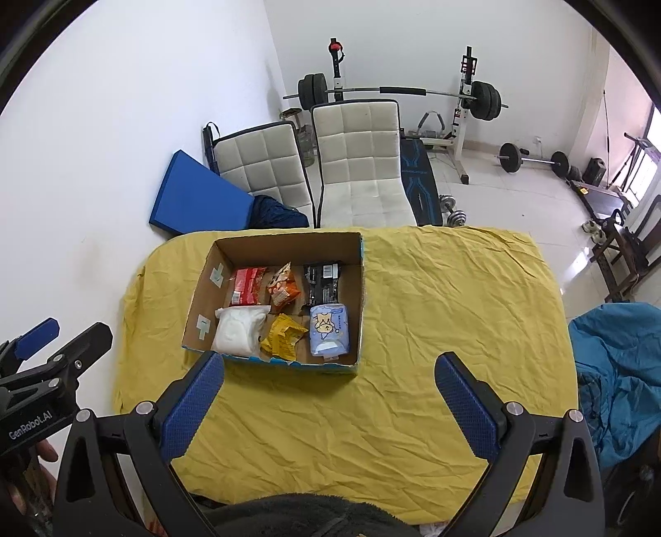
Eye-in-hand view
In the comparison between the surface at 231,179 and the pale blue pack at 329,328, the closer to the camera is the pale blue pack at 329,328.
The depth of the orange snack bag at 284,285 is 19.9 inches.
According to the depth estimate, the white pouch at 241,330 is 18.0 inches from the camera.
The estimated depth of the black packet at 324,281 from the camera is 20.5 inches.
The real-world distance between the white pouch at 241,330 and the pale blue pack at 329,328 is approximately 6.6 inches.
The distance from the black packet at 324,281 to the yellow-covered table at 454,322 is 11.1 inches.
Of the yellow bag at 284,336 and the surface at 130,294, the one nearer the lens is the yellow bag at 284,336.
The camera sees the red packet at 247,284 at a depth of 21.0 inches.
